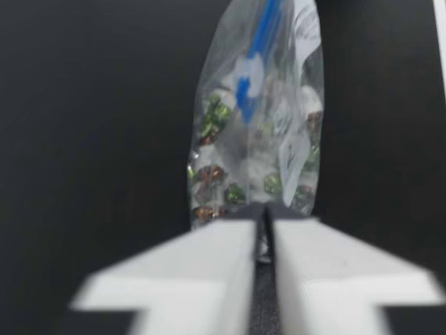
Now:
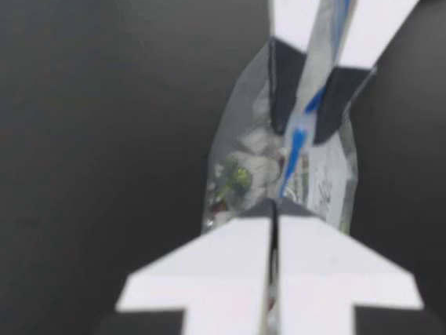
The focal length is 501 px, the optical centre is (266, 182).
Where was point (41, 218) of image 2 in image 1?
[43, 159]
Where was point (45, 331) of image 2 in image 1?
[58, 255]
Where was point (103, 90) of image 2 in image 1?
[88, 40]
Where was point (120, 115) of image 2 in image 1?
[107, 63]
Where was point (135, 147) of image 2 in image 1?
[124, 91]
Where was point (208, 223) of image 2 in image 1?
[194, 155]
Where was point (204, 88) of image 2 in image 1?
[184, 34]
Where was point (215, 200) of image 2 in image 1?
[201, 135]
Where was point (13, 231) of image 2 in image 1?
[19, 172]
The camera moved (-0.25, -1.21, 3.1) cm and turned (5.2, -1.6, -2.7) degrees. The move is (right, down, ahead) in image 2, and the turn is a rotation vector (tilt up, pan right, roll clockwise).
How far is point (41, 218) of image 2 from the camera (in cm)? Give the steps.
In image 1: (43, 159)
Lens distortion: small
With the camera's turn undone = (43, 159) rotated by (-5.2, 1.6, 2.7) degrees = (60, 194)
Parallax in y = 194 - 218 = -24 px
Pixels from centre = 194 - 182 = 12 px
Depth = (focal length * move down - pixels from centre * move ahead) / parallax = (501 * (-1.21) - 12 * 3.1) / (-24) = (-606.21 - 37.2) / (-24) = -643.41 / (-24) = 26.8 cm
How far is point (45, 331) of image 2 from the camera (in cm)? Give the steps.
In image 1: (58, 255)
Lens distortion: small
With the camera's turn undone = (58, 255) rotated by (-5.2, 1.6, 2.7) degrees = (67, 291)
Parallax in y = 291 - 331 = -40 px
Pixels from centre = 291 - 182 = 109 px
Depth = (focal length * move down - pixels from centre * move ahead) / parallax = (501 * (-1.21) - 109 * 3.1) / (-40) = (-606.21 - 337.9) / (-40) = -944.11 / (-40) = 23.6 cm
